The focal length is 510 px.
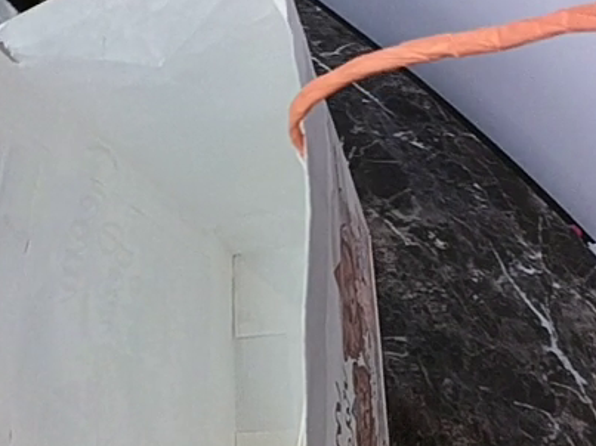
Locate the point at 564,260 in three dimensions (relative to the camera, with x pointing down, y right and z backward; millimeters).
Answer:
(44, 314, -541)

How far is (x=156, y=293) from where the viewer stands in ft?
0.776

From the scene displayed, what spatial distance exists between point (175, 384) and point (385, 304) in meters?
0.301

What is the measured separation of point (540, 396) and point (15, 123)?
1.592 ft

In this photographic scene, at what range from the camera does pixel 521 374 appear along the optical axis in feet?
1.492

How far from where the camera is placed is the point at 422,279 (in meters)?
0.520

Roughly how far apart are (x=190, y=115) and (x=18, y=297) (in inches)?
3.92

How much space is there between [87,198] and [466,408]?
385mm

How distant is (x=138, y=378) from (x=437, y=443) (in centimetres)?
30.9

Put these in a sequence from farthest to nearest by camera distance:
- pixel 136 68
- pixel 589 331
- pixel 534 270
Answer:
pixel 534 270, pixel 589 331, pixel 136 68

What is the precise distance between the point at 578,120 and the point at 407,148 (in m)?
0.223

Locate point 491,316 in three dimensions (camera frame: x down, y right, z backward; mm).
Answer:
(97, 201, -494)

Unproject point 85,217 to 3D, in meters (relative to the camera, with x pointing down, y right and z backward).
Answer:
(-0.002, -0.089, -0.199)

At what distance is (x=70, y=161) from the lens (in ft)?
0.638

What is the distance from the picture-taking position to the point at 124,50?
0.565ft

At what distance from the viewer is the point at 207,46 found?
174 mm

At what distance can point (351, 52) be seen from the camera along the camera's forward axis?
772mm

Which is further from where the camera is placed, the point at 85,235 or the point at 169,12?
the point at 85,235

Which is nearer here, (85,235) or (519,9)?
(85,235)

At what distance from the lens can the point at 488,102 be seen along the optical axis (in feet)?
2.161

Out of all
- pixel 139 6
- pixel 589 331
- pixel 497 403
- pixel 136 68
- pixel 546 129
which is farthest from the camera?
pixel 546 129

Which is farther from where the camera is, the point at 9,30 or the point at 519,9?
the point at 519,9

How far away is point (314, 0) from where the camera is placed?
2.910 ft
